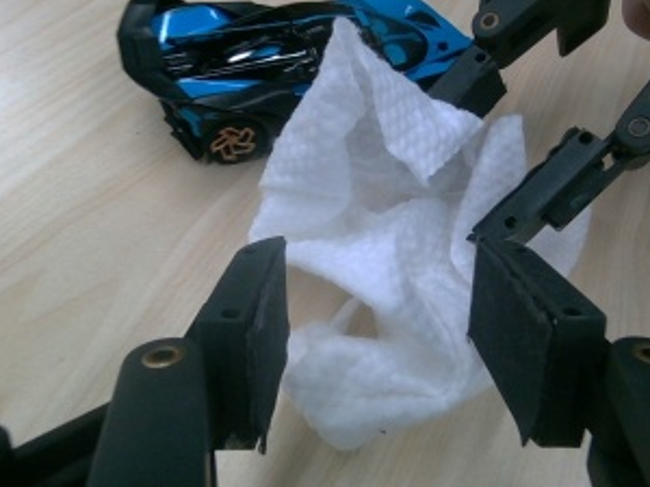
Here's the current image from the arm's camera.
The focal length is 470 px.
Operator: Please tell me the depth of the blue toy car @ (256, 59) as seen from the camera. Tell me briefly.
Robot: 17.1 cm from the camera.
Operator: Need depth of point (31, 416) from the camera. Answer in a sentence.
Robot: That's 12.6 cm.
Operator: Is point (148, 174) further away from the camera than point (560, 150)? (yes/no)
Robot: yes
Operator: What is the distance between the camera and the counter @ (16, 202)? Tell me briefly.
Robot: Looks like 16.2 cm.
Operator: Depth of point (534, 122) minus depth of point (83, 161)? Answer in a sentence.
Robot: That's about 3.9 cm.
